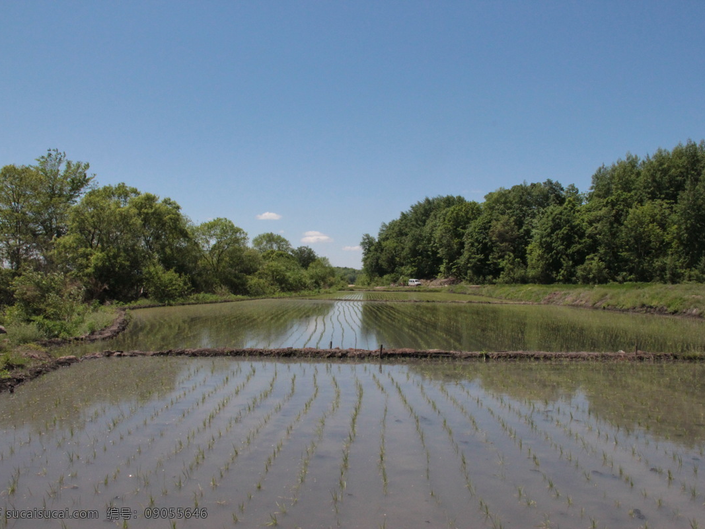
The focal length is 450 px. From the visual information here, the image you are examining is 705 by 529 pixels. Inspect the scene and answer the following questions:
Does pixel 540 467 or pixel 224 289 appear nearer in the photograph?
pixel 540 467

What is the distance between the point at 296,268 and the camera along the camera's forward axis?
253 feet

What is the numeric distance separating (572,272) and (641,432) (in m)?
44.3

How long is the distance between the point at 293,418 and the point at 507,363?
720cm

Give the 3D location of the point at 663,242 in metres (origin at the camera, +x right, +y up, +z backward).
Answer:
(28.67, 2.03, -42.40)

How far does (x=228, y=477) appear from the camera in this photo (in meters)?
5.15

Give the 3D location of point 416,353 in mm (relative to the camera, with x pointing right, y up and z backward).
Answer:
(1856, -2584, -13173)

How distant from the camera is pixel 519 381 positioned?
33.8 ft

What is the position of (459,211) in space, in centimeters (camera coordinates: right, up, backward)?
(1715, 841, -7301)

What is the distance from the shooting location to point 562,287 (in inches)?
1552

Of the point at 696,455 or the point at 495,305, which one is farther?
the point at 495,305

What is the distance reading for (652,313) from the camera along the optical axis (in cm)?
2713

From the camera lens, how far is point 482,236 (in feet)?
207

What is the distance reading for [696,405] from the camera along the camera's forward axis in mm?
8405

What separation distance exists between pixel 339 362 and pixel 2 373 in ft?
25.7

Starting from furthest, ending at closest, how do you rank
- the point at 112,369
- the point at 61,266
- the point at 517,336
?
the point at 61,266, the point at 517,336, the point at 112,369

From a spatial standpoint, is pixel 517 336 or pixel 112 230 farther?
pixel 112 230

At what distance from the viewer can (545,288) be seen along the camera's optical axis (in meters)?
41.1

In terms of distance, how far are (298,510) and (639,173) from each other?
6285cm

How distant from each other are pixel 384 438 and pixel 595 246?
4734 centimetres

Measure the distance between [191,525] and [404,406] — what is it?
4630mm

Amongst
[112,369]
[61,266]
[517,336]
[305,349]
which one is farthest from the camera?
[61,266]

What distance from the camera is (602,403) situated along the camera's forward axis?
28.0 feet
